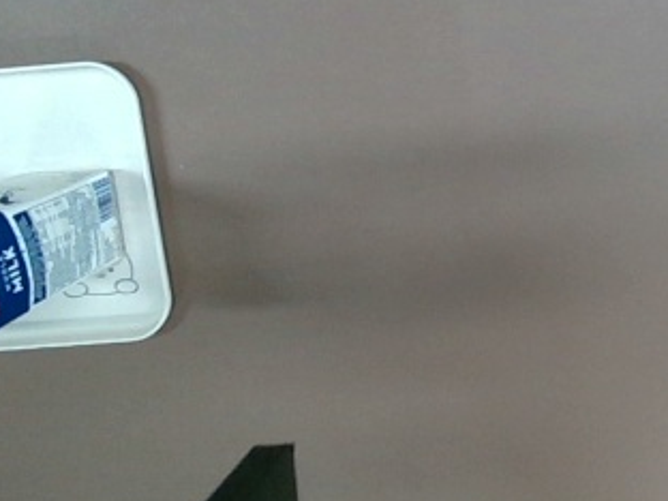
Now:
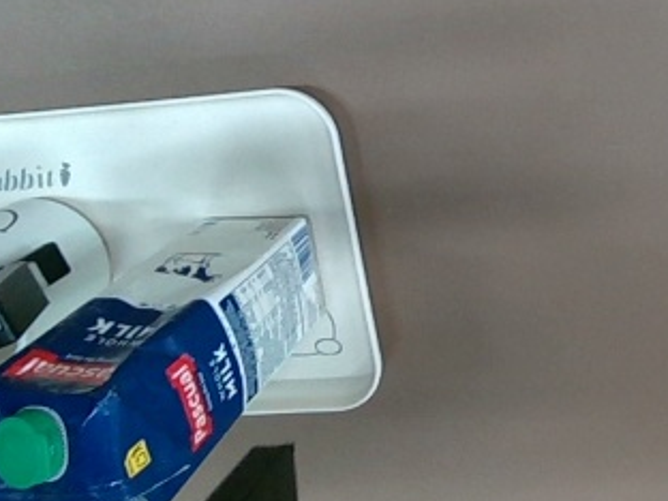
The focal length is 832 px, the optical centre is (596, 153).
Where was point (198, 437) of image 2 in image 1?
out of view
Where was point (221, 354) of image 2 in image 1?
[10, 254]
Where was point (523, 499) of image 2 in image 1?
[293, 423]
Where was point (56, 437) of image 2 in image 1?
out of view
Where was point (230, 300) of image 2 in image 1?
[24, 216]
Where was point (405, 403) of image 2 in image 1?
[192, 337]
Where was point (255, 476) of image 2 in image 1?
on the gripper
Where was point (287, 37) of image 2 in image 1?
[99, 21]
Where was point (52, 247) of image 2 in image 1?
out of view
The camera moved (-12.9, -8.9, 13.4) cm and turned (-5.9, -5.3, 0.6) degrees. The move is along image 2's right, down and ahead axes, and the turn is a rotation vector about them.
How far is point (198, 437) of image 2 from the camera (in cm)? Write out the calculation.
Match in image 1: out of view, so can't triangulate
Estimated depth ~ 39.4 cm
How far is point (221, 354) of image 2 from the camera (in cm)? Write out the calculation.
Match in image 1: (10, 254)
Lens distortion: too large to triangulate
Estimated depth ~ 41.7 cm
